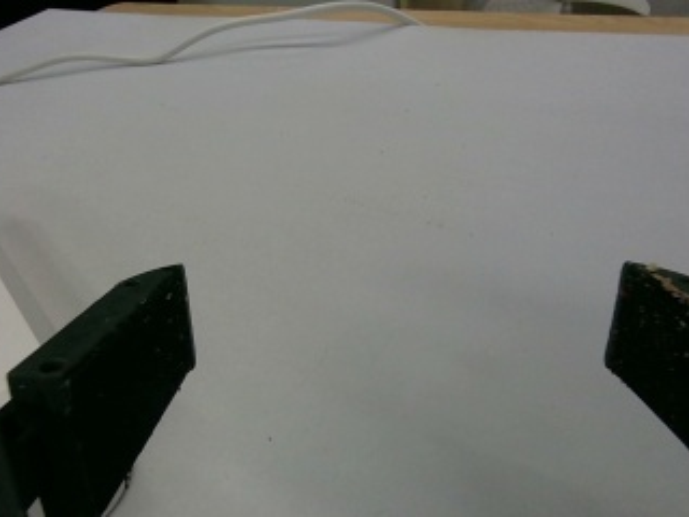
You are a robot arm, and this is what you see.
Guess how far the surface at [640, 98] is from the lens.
265 millimetres.

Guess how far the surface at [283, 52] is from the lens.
394 millimetres.

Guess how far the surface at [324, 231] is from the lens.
222 millimetres.

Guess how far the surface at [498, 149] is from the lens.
249 millimetres.

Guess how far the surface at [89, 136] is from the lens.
335 millimetres.

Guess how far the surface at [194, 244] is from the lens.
229 millimetres.

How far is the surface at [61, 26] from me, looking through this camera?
569 millimetres.

